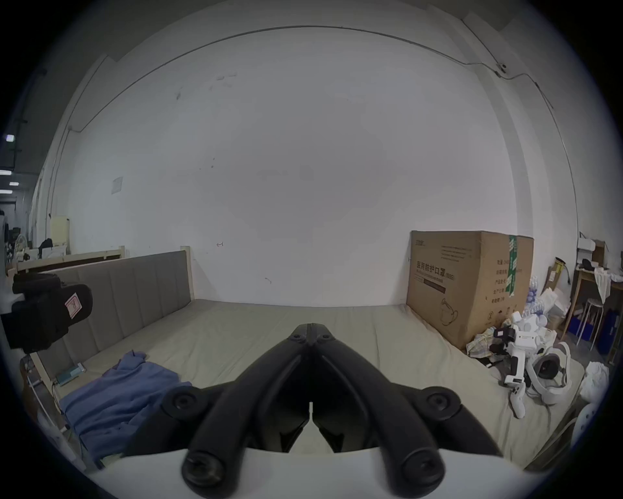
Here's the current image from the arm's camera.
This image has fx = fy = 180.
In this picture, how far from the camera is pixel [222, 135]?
around 1057 millimetres
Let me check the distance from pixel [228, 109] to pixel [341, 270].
around 1437 millimetres
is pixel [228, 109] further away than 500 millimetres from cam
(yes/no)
yes
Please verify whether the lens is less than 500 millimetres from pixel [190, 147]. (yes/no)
no
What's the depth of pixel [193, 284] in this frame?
around 1151 millimetres
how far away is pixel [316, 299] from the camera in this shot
around 1136 millimetres
